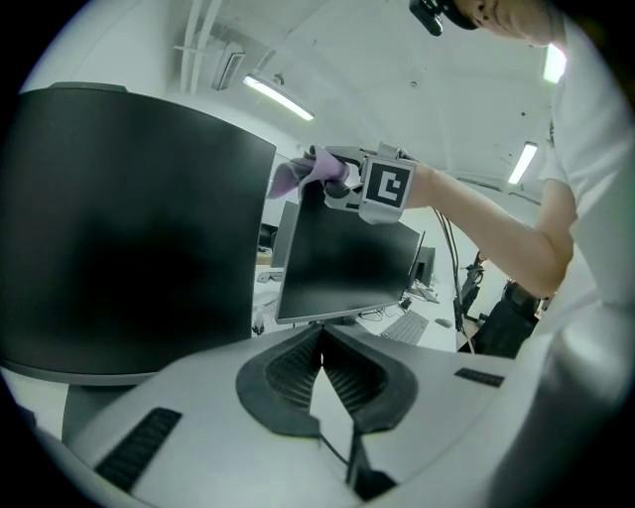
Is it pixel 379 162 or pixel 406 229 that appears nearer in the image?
pixel 379 162

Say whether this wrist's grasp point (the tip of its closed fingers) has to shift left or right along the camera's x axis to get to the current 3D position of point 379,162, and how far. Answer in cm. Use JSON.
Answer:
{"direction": "right", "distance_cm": 5.9}

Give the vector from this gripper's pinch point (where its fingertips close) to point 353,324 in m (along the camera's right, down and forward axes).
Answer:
(0.129, 0.245, 0.456)

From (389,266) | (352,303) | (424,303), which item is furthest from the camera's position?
(424,303)

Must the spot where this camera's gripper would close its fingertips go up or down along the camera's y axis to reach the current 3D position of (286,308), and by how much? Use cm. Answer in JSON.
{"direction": "down", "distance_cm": 7.3}

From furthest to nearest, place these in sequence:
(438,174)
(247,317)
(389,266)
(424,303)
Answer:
(424,303), (389,266), (247,317), (438,174)

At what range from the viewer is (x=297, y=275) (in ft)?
1.021

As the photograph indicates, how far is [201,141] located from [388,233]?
1.559 ft

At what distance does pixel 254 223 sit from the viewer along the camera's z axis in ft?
0.604

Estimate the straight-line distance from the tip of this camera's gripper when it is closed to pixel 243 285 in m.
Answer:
0.131

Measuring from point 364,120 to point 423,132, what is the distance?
49.67 inches

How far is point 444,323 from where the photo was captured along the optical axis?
66.4cm

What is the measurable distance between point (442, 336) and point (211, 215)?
943 millimetres

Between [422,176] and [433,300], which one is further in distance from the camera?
[433,300]

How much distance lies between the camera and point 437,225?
10.917ft

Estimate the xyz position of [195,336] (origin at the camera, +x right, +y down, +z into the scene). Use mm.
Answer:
(-151, 104, 137)

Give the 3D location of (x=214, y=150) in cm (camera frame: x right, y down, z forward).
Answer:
(-11.8, -11.4, 12.8)

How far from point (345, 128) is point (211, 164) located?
4073mm

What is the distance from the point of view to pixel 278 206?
2.875 meters

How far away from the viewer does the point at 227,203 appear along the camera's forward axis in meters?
0.154

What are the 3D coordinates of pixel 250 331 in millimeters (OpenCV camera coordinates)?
(-103, 119, 195)

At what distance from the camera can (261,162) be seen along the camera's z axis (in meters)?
0.174

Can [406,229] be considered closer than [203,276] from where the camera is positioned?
No

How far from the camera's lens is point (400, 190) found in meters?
0.146

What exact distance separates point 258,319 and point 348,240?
336 millimetres

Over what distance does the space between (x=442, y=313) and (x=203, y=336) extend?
4.217 feet

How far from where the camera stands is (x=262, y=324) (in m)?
0.375
